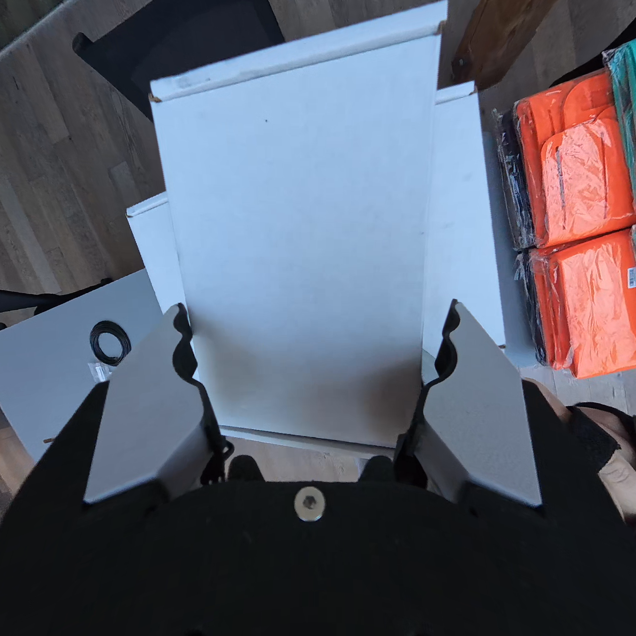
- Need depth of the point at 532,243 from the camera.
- 72.1 cm
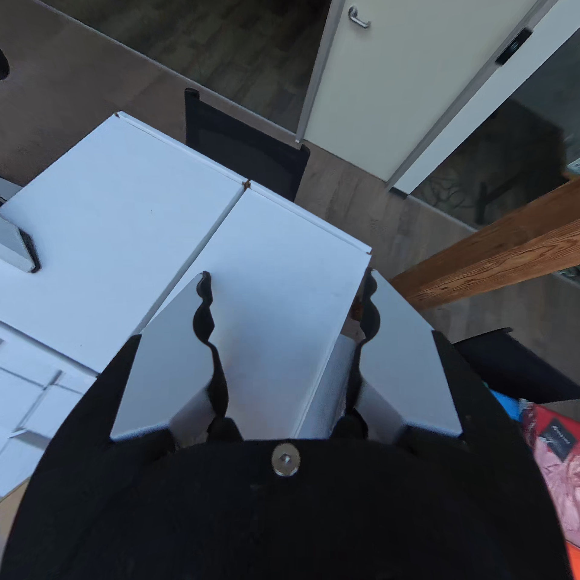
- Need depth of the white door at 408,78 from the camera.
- 161.3 cm
